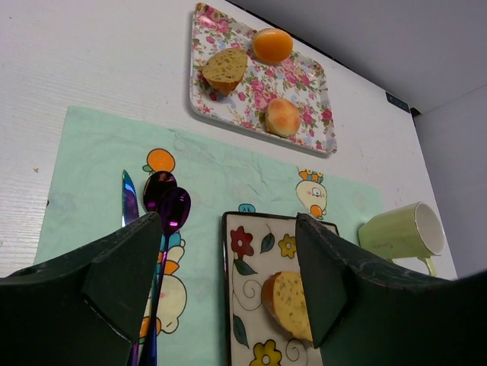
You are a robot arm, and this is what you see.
1. From where the camera stands, is the small round bun @ column 283, row 121 or the plate @ column 297, row 79 closer?
the small round bun
2. Between the purple spoon @ column 175, row 205 and the bread @ column 224, row 72, which is nearer the lens?
the purple spoon
3. how wide the small round bun @ column 283, row 121 is? No need to be exact. Don't use digits.
six centimetres
4. How much distance lies between the small round bun @ column 283, row 121 and the purple spoon @ column 175, row 205, point to point? No need to be exact. Don't use digits.
twenty-three centimetres
